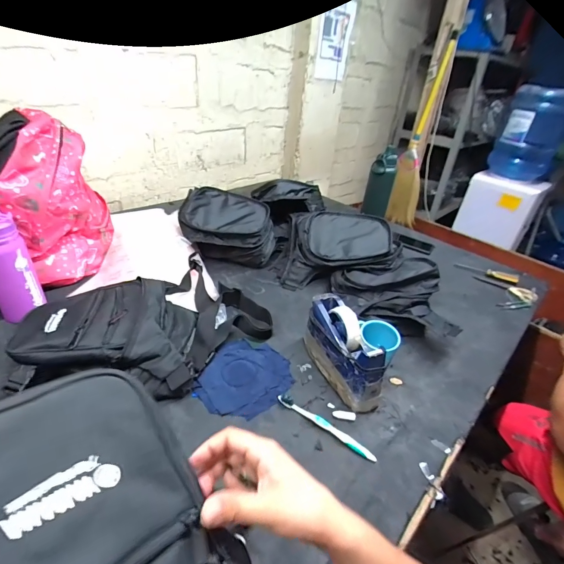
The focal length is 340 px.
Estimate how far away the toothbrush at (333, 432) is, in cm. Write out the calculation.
Edge pixels: (278, 395), (377, 460)
Real size parallel to the image plane ~ 19.3 cm
Size in pixels = sqrt((377 - 278)**2 + (460 - 395)**2) = 118 px
Distance from the camera = focal length * real size / size in pixels = 340 * 19.3 / 118 = 55.6 cm
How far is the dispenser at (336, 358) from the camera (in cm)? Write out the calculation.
Edge pixels: (310, 307), (380, 398)
Real size parallel to the image plane ~ 21.7 cm
Size in pixels = sqrt((380 - 310)**2 + (398 - 307)**2) = 115 px
Distance from the camera = focal length * real size / size in pixels = 340 * 21.7 / 115 = 64.2 cm
